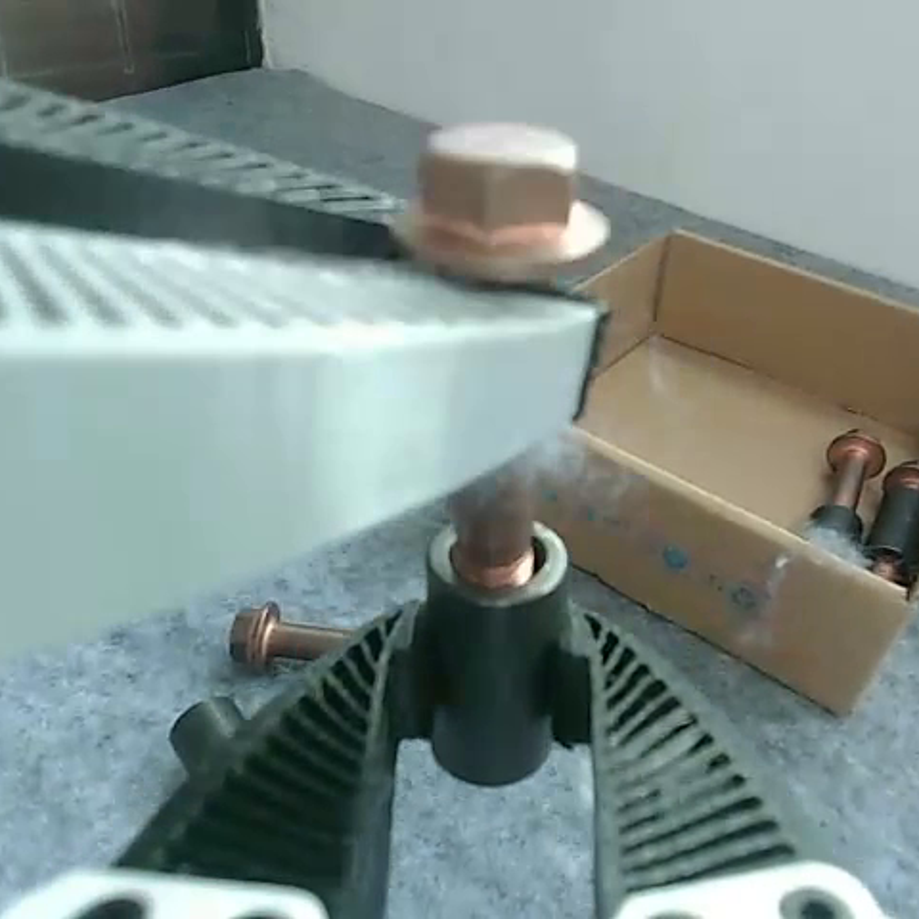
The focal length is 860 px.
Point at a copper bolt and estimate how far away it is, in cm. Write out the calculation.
Pixel: (261, 636)
Edge pixels: (230, 640), (322, 626)
Size in pixels = √((322 − 230)² + (640 − 626)²) = 93 px
True size ≈ 2.5 cm
Depth = focal length × true size / size in pixels = 860 × 2.5 / 93 = 23.1 cm
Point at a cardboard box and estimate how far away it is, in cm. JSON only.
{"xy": [741, 358], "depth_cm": 37.5}
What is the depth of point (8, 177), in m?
0.079
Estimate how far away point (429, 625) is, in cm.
11.3
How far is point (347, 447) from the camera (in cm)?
6.2
